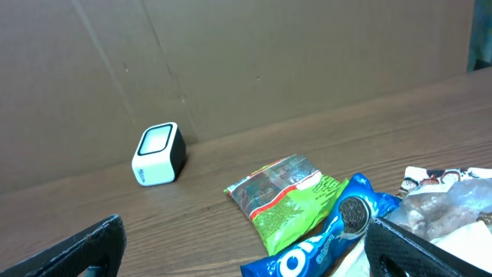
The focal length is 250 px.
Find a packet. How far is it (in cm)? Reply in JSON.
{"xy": [286, 195], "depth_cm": 33.9}
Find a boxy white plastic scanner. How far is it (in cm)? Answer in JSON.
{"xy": [159, 157], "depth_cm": 49.7}
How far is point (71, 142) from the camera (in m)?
0.67
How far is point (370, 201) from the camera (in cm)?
28.0
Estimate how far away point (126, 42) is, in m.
0.56
